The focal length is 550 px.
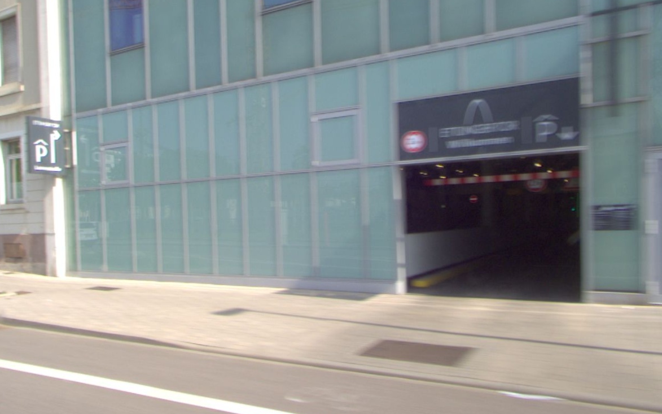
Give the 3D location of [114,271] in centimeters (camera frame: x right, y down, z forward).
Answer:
(-604, 172, 1488)

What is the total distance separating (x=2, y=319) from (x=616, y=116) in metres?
11.0

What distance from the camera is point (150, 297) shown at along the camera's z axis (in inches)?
454

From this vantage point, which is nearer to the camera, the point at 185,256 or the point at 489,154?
the point at 489,154

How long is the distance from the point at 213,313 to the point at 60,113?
9.63m

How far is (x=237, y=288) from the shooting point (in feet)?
41.4

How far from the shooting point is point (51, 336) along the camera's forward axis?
8264mm

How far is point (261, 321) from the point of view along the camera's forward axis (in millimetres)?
9005

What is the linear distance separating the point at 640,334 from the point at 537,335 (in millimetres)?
1280

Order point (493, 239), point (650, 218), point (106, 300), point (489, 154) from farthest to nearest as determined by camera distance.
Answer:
point (493, 239), point (106, 300), point (489, 154), point (650, 218)

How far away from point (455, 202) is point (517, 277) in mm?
41072

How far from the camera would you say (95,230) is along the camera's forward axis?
49.9 feet

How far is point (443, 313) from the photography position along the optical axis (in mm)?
9375

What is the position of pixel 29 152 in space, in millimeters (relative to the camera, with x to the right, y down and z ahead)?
(-9283, -1635, 16297)

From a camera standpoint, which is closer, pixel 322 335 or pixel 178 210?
pixel 322 335

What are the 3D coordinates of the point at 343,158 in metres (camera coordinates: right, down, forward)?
(0.24, -0.97, 11.78)

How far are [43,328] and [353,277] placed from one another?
601 cm

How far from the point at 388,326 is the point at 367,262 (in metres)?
3.09

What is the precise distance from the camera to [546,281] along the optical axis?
13446 mm

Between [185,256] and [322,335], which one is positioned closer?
[322,335]

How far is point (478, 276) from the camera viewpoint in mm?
14794

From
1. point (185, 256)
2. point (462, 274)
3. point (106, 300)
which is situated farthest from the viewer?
point (462, 274)

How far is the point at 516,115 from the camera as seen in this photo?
10263 mm
